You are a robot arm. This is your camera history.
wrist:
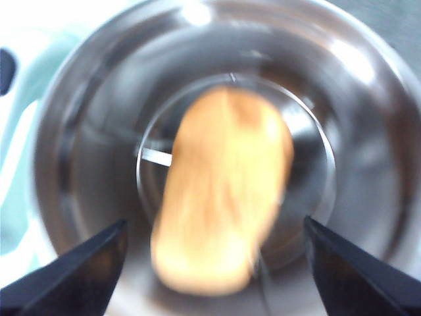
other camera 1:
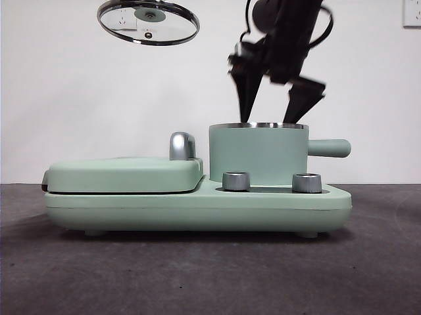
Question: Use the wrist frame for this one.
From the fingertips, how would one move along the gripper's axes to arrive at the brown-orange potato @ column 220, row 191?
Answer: 0.0 in to the right, 0.5 in up and 0.4 in forward to get there.

